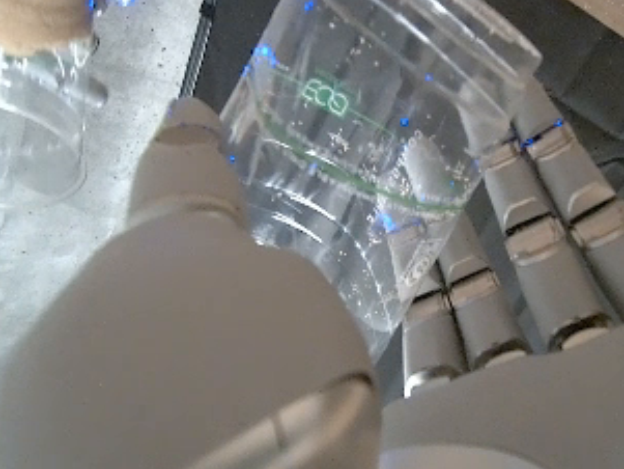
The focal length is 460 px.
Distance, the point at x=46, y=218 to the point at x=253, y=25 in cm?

60.3

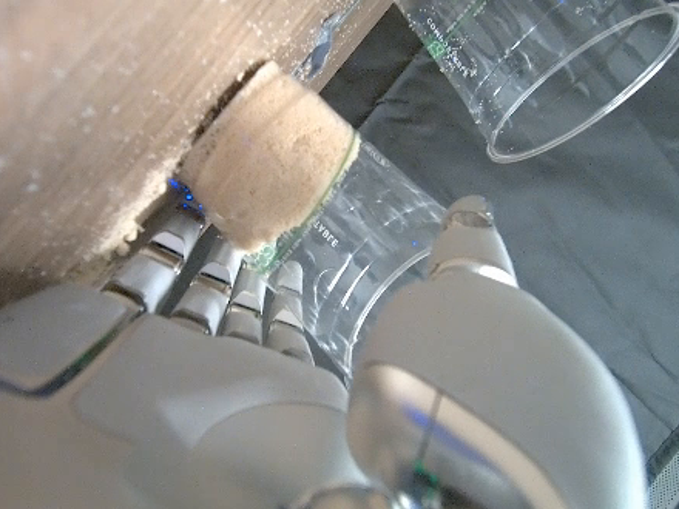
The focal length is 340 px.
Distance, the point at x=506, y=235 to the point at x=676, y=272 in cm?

29.9

